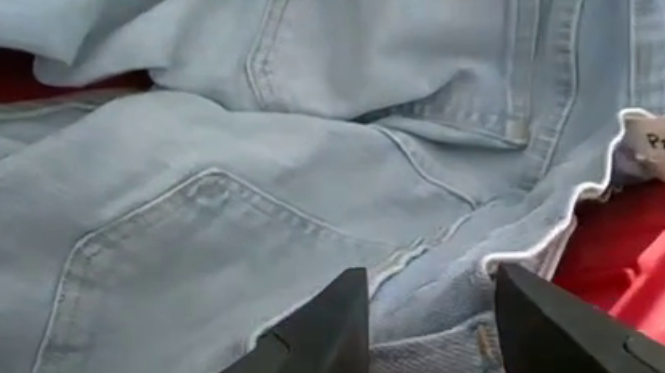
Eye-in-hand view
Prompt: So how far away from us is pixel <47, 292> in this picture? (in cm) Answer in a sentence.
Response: From where the picture was taken, pixel <47, 292> is about 22 cm away.

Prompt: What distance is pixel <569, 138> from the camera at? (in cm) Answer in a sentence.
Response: By my estimate, pixel <569, 138> is 27 cm from the camera.

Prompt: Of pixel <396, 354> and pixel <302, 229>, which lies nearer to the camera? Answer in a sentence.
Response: Checking pixel <396, 354> against pixel <302, 229>, the one with less depth is pixel <396, 354>.

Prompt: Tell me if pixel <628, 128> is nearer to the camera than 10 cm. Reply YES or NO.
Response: NO

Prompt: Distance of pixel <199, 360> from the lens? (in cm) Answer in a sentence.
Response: In camera coordinates, pixel <199, 360> has a depth of 25 cm.

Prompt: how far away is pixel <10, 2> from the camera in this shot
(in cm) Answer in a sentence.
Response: Along the camera's viewing axis, pixel <10, 2> is 21 cm out.

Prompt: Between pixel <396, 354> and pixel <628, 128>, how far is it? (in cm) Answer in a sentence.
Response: A straight line from pixel <628, 128> to pixel <396, 354> would be 15 cm long.

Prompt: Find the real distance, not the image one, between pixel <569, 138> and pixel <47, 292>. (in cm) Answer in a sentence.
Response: Going straight from pixel <569, 138> to pixel <47, 292> covers 26 cm.

